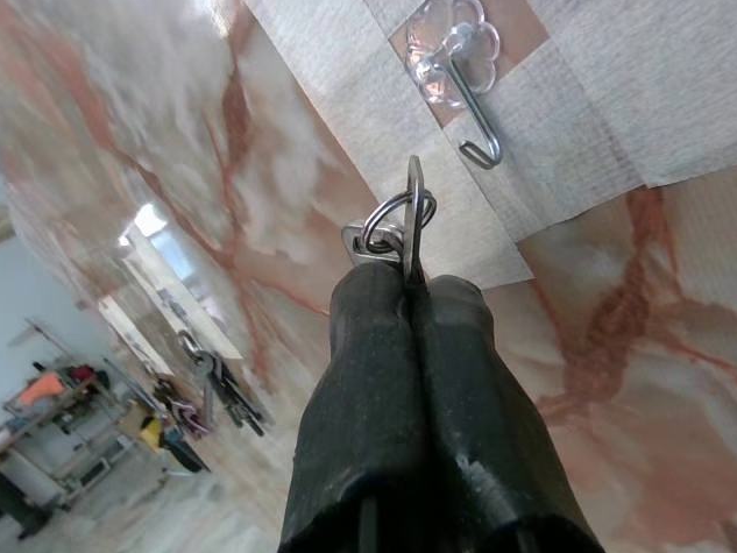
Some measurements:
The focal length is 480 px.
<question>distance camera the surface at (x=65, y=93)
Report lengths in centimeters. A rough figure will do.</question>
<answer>25</answer>
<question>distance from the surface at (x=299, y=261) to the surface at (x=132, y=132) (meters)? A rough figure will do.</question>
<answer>0.11</answer>
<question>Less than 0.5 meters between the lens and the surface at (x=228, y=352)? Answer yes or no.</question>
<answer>Yes</answer>
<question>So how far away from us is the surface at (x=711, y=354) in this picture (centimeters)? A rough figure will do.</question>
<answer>10</answer>
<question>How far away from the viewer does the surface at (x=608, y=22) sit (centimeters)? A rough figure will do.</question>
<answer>8</answer>
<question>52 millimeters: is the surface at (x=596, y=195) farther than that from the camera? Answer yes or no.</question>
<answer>Yes</answer>
